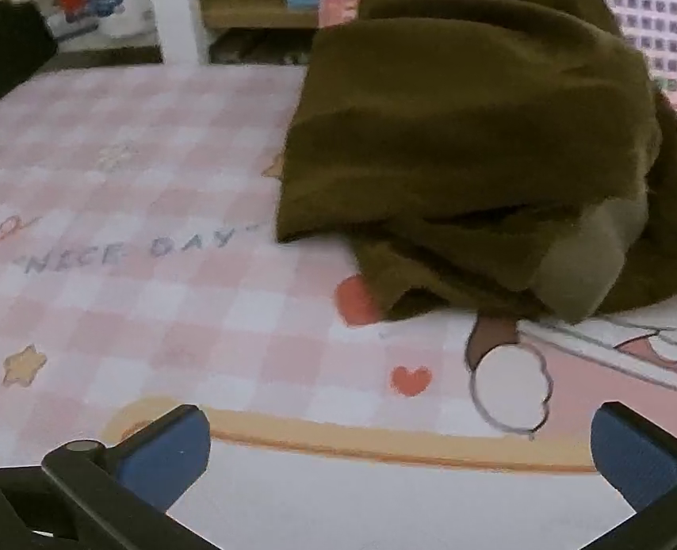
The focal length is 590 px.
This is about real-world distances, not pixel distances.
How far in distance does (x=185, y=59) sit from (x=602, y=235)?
0.42 m

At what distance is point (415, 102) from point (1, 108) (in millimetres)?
439

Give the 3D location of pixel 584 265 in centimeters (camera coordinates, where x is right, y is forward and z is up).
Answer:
(11.0, 25.1, 0.4)

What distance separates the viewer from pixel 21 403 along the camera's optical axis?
253 mm

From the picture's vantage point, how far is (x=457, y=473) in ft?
0.71

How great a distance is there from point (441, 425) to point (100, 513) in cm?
17.8

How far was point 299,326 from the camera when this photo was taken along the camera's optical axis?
0.916ft

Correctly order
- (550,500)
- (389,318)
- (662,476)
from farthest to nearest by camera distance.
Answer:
(389,318), (550,500), (662,476)

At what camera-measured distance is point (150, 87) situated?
489mm

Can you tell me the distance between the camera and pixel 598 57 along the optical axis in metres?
0.24

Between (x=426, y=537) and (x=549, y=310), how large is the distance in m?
0.12

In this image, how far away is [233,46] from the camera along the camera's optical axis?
0.55 m

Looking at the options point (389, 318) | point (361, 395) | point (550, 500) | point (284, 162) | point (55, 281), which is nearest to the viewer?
point (550, 500)

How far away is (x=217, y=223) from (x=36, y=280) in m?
0.12

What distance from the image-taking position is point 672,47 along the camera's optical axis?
1.284 ft

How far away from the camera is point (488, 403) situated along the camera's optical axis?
23.9cm

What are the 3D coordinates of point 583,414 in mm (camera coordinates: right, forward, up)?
(102, 229, -59)

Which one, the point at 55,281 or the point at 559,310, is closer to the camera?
the point at 559,310

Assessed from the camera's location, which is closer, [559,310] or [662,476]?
[662,476]

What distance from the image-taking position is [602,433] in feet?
0.41

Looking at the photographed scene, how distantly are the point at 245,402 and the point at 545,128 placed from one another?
0.585 ft

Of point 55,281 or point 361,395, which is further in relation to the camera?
point 55,281

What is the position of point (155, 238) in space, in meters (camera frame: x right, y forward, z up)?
(-0.107, 0.335, 0.021)
